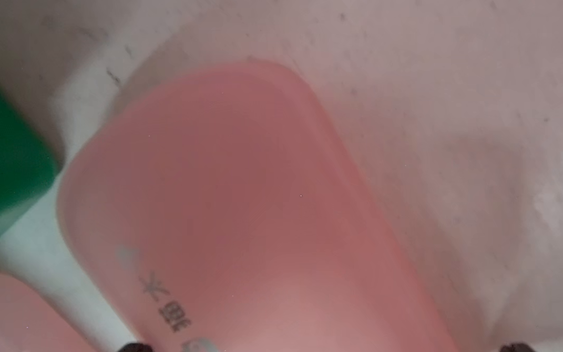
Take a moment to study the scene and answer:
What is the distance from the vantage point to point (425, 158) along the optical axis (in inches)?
3.37

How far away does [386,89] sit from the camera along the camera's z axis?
8.2cm

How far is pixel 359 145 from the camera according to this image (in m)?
0.089

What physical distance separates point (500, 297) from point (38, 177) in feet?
0.430

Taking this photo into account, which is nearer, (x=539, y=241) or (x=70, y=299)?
(x=539, y=241)

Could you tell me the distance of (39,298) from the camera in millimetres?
143

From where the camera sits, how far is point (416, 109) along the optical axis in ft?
0.268

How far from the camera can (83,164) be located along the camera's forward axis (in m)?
0.108

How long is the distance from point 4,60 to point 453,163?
0.117 m

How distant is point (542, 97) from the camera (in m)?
0.072

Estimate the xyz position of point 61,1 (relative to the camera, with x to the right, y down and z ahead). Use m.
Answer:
(-0.051, -0.039, 0.092)

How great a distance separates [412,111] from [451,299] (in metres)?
0.054

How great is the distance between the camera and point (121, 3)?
0.294ft

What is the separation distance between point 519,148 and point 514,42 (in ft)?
0.077

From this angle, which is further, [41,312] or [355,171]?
[41,312]

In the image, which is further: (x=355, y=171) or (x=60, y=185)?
(x=60, y=185)

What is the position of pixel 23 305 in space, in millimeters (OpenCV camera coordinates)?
(-89, 42, 143)

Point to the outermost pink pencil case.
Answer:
(259, 232)
